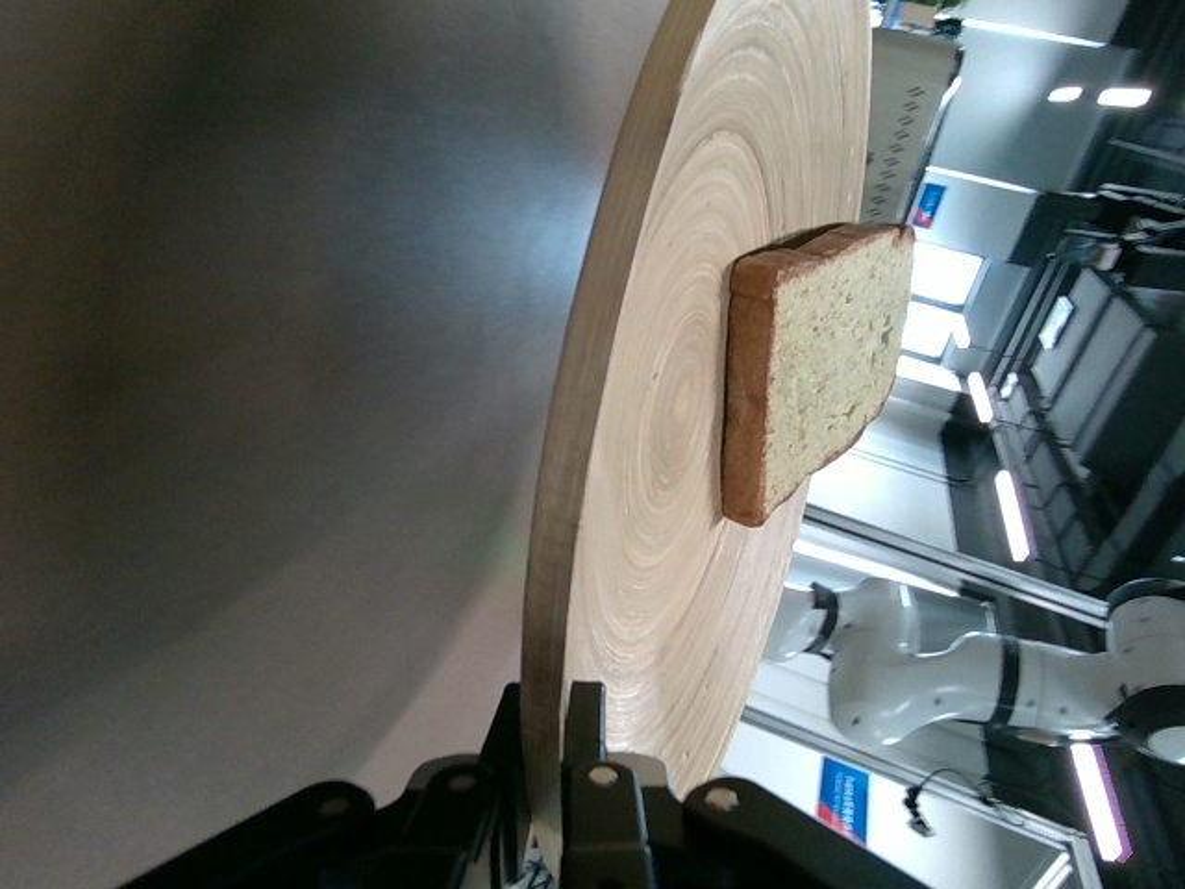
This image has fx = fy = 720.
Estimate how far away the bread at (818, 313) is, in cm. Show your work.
Physical span ~ 9.3 cm
Edge pixels: (811, 474), (823, 226)
Span in pixels = sqrt((823 - 811)**2 + (474 - 226)**2) = 248 px
Distance from the camera = focal length * physical span / span in pixels = 720 * 9.3 / 248 = 27.0 cm
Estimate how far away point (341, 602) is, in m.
0.249
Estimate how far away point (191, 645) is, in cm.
18.2
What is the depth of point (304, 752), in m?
0.257
